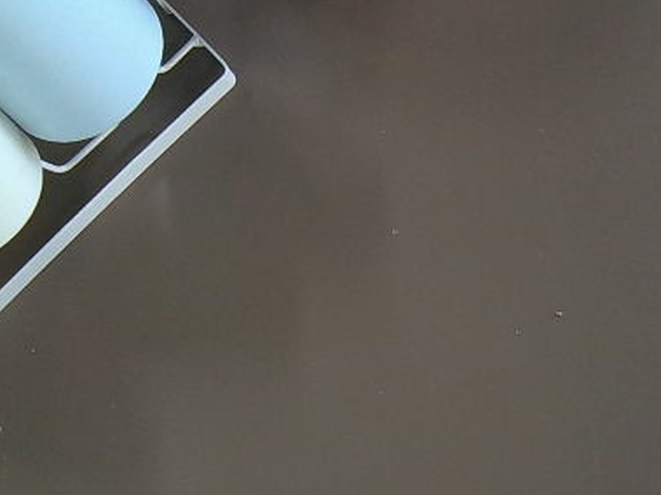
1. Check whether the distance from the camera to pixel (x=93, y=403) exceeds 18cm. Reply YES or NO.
YES.
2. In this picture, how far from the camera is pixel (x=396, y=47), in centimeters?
42.0cm.
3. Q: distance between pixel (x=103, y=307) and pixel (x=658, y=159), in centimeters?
28.7cm.
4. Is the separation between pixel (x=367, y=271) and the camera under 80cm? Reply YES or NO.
YES.
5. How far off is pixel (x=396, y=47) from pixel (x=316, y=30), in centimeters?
4.3cm.
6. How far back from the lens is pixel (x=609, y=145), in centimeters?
39.2cm.
